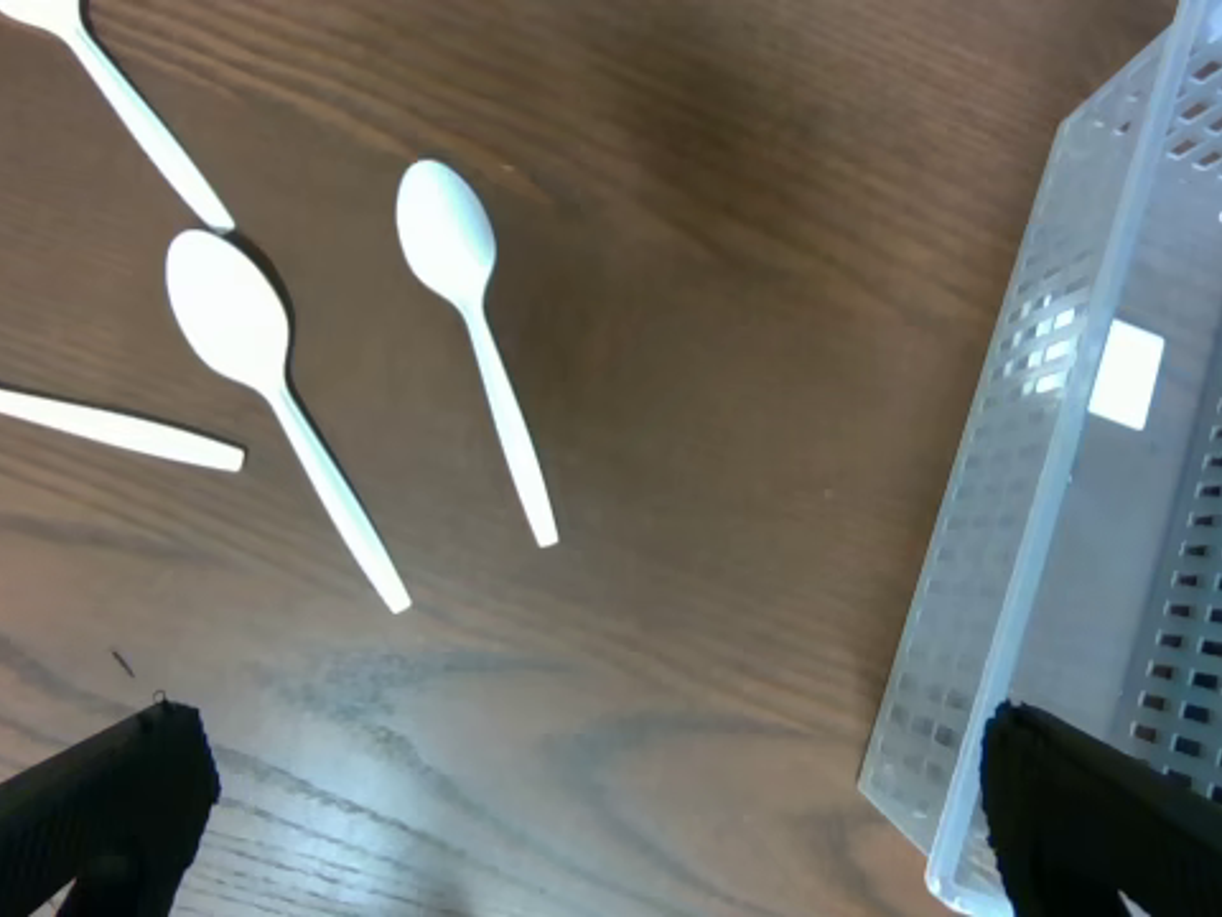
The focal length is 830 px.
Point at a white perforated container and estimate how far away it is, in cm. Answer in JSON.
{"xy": [1154, 597], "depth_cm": 35.9}
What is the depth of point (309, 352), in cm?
33.5
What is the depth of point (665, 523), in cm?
34.4
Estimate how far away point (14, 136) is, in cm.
32.9
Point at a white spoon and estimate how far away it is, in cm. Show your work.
Position in the image: (227, 304)
Edges: (178, 235), (381, 540)
Apparent span = √((381 - 178)² + (540 - 235)²) = 366 px
Physical span ≈ 14.6 cm
Depth = focal length · physical span / apparent span = 830 · 14.6 / 366 = 33.1 cm
